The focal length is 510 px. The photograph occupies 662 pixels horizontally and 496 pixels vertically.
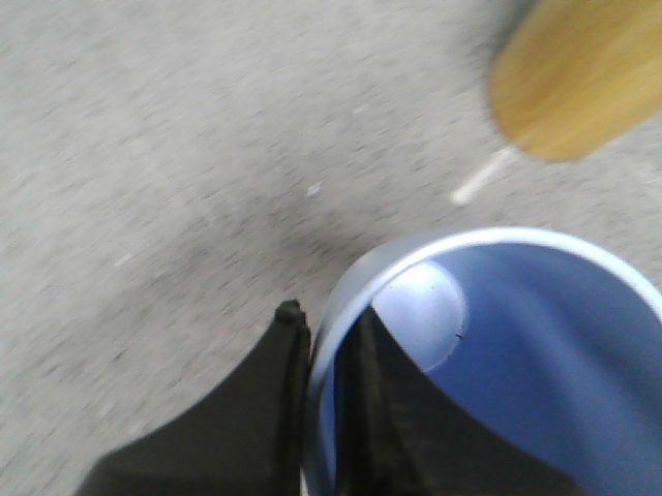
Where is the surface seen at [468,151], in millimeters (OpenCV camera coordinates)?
(78, -42, 290)

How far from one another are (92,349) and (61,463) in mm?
55

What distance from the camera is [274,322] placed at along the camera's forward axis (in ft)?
0.359

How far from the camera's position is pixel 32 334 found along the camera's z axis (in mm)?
259

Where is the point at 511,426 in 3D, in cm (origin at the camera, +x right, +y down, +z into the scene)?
(5.5, 6.2, 15.7)

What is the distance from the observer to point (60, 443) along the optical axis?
0.821ft

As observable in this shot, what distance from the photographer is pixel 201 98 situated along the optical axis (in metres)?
0.288

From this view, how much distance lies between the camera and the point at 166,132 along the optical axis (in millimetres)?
283

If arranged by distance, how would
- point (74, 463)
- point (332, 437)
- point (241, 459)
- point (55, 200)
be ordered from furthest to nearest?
point (55, 200), point (74, 463), point (332, 437), point (241, 459)

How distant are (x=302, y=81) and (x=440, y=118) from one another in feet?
0.270

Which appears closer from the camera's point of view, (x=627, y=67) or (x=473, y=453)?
(x=473, y=453)

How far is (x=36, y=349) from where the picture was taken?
0.258 metres

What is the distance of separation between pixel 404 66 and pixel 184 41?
128 millimetres

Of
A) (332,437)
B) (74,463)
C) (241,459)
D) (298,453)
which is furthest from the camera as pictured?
(74,463)

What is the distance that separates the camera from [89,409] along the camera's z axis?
254mm

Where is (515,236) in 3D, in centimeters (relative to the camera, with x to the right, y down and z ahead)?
(4.0, 0.2, 11.2)

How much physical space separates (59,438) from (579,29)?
0.299 meters

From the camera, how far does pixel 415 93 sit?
296 mm

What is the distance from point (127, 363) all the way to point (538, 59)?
24.8 cm

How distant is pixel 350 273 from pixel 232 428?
0.267ft

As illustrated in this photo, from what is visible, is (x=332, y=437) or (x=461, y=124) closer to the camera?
(x=332, y=437)

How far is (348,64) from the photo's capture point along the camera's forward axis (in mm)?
297

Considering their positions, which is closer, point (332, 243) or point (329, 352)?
point (329, 352)
